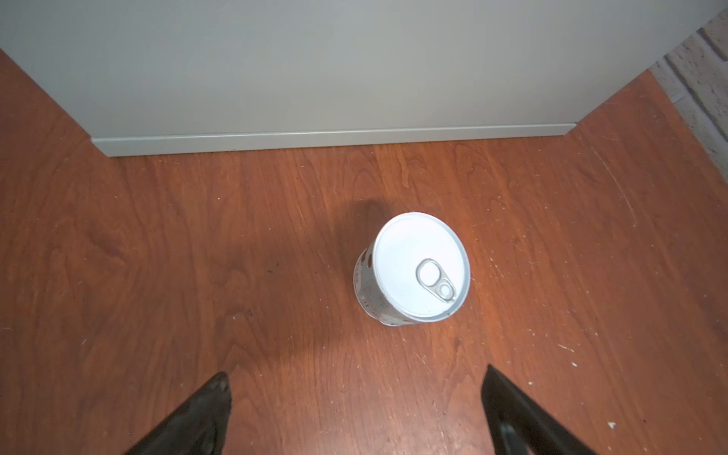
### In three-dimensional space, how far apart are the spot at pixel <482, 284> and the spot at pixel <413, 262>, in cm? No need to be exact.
Looks like 12 centimetres.

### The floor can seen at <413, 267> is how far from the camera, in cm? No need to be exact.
Maybe 18 centimetres.

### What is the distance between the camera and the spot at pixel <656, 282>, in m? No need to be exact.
It's about 0.31 metres away.

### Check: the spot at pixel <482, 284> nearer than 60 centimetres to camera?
yes

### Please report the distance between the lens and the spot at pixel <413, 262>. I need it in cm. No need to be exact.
I'd say 18 centimetres.

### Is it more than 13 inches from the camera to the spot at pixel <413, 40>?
no

